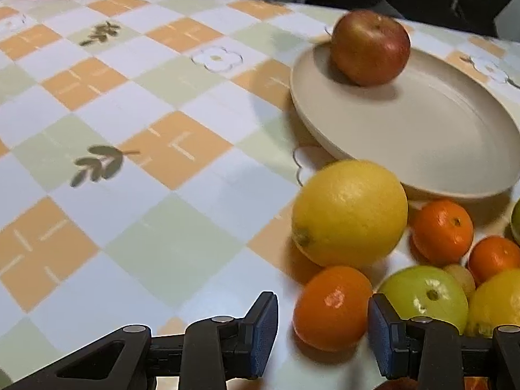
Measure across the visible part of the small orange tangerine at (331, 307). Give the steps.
Physical size: about 4.0 cm
Opposite edges: (324, 352), (339, 266)
Size in the image = sqrt((339 - 324)^2 + (352 - 266)^2) = 87 px
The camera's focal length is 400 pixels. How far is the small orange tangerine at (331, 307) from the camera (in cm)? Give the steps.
Distance from the camera = focal length * physical size / size in the image = 400 * 4.0 / 87 = 18.4 cm
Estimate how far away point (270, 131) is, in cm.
28.0
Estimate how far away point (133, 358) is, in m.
0.08
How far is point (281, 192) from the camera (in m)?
0.25
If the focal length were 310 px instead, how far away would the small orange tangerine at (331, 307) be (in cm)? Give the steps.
Distance from the camera = focal length * physical size / size in the image = 310 * 4.0 / 87 = 14.3 cm
